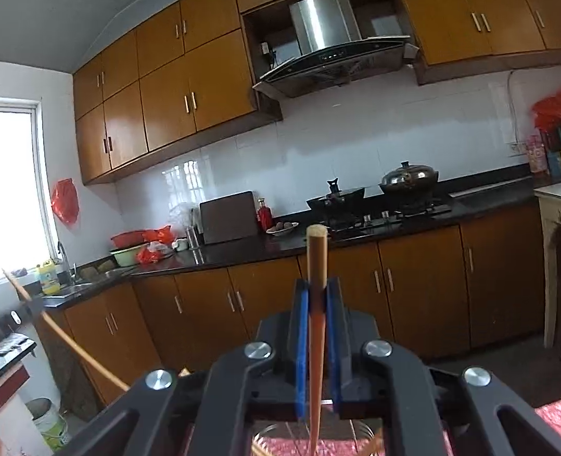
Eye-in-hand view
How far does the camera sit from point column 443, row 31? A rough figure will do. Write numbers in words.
one hundred twenty-three centimetres
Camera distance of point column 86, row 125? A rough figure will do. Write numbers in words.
two hundred eleven centimetres
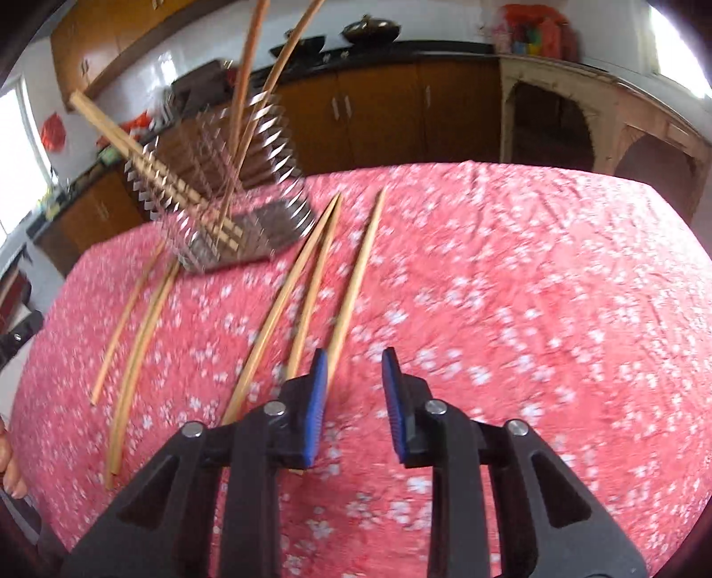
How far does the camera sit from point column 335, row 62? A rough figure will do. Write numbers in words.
ninety-three centimetres
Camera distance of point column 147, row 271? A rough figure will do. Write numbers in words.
twenty-seven centimetres
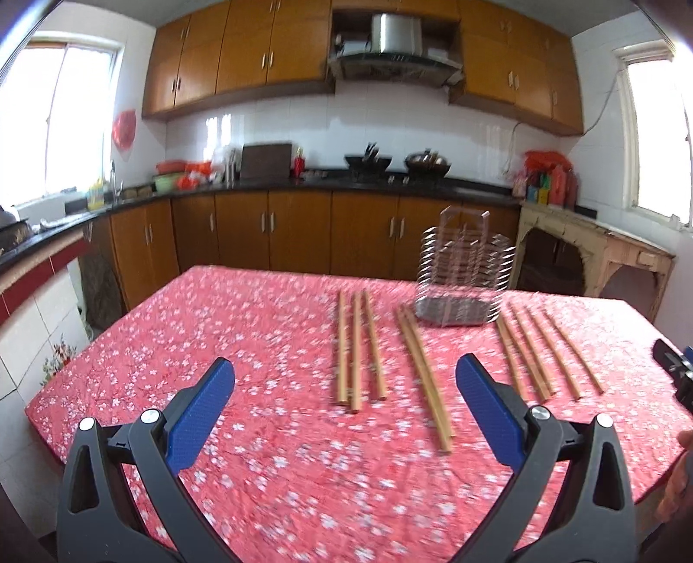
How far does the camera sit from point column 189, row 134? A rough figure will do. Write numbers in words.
one hundred eighty-six centimetres
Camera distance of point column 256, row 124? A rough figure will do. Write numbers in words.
one hundred eighty-two centimetres
